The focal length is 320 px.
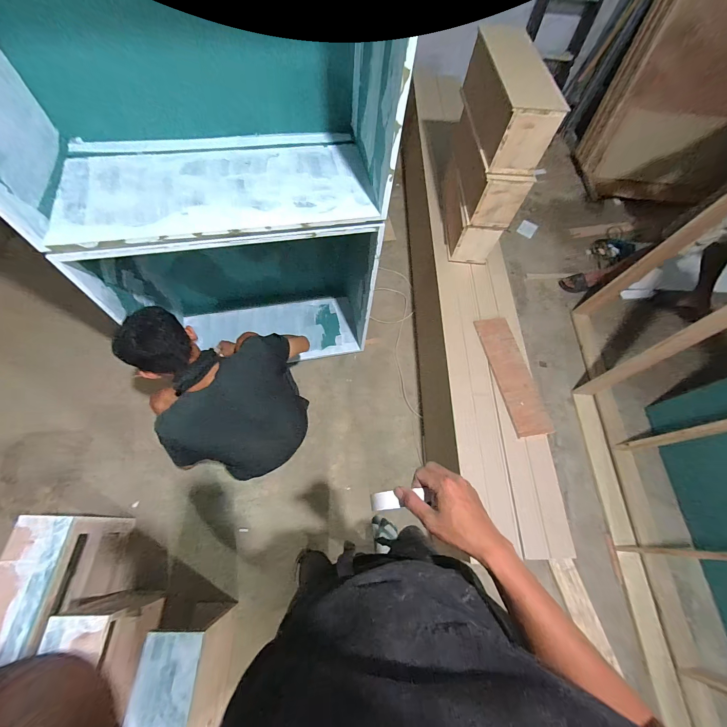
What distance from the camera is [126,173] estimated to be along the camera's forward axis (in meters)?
0.943

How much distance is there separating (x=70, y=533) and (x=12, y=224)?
928mm

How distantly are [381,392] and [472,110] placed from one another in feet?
4.373

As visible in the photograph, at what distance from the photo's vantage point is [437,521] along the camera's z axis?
40.9 cm

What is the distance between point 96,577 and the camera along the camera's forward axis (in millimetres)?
1265

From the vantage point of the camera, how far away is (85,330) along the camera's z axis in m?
1.703

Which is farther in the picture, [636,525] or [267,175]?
[636,525]

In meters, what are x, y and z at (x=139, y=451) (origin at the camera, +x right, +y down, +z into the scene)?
(-1.066, 0.416, 1.517)

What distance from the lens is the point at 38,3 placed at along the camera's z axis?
0.763 metres

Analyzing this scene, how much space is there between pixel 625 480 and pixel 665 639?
0.615 m

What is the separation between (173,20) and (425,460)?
69.49 inches

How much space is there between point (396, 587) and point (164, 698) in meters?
0.957

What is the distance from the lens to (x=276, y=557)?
1354 millimetres

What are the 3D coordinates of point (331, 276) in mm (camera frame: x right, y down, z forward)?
(-184, -498, 1826)

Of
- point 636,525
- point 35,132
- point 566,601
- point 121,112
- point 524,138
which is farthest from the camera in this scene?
point 636,525

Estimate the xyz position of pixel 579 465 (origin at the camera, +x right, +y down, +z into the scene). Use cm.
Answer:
(108.1, 50.9, 159.4)

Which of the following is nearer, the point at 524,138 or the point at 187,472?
the point at 524,138

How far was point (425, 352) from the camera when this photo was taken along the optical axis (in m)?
1.690

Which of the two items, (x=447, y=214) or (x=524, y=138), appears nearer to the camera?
(x=524, y=138)

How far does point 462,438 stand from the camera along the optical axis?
1.158 metres

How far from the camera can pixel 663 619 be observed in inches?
52.50

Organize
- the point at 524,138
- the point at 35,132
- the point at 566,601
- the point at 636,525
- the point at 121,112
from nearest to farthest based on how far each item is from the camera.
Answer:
the point at 35,132 → the point at 121,112 → the point at 524,138 → the point at 566,601 → the point at 636,525

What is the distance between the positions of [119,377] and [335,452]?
1189 mm
